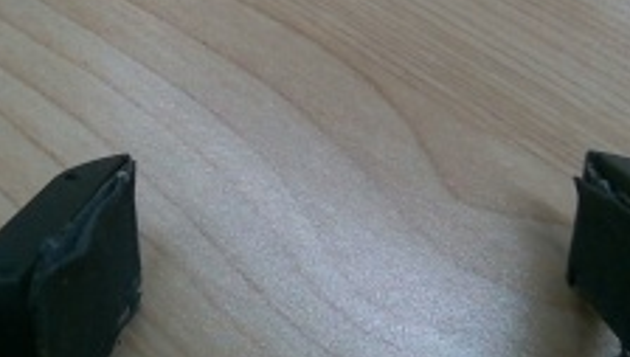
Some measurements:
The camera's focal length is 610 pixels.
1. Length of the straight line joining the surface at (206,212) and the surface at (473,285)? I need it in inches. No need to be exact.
My estimate is 2in.
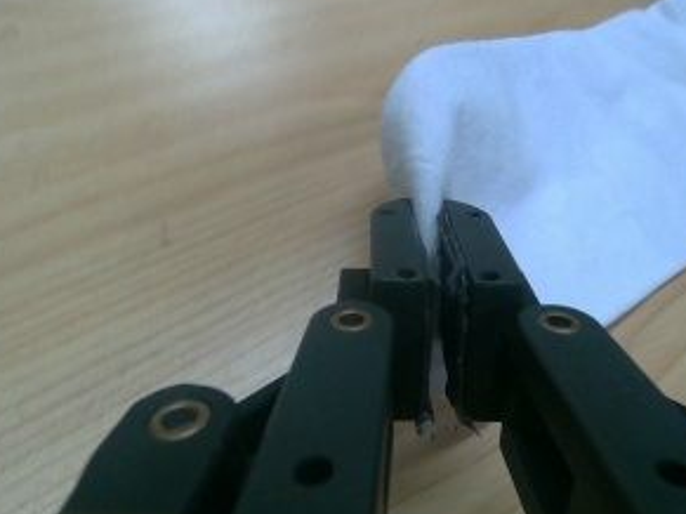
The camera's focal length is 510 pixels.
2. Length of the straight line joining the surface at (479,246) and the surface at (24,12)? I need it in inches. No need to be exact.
My estimate is 6in.
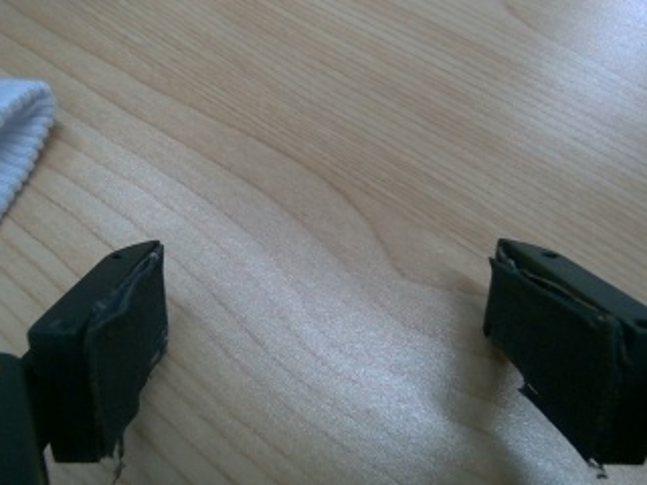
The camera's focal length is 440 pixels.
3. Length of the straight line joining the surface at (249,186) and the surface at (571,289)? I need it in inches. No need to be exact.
My estimate is 3in.
